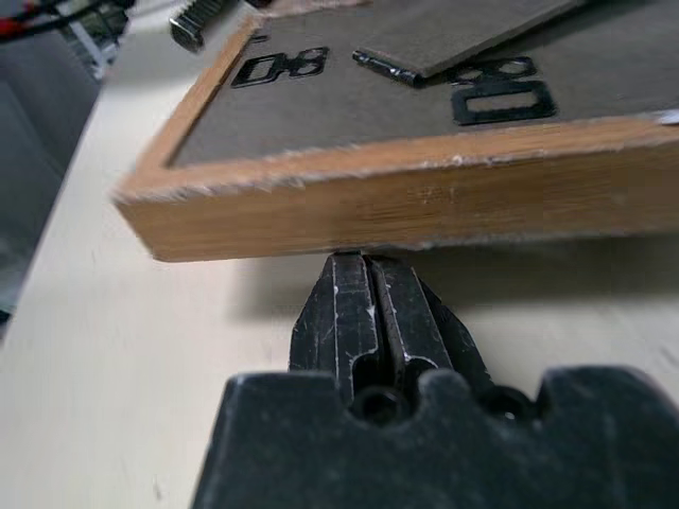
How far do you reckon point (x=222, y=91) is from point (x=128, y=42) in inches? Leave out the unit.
8.3
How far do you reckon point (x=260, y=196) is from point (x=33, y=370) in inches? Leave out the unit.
3.8
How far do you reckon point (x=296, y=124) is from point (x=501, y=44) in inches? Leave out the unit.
2.5
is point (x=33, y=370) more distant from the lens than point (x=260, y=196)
yes
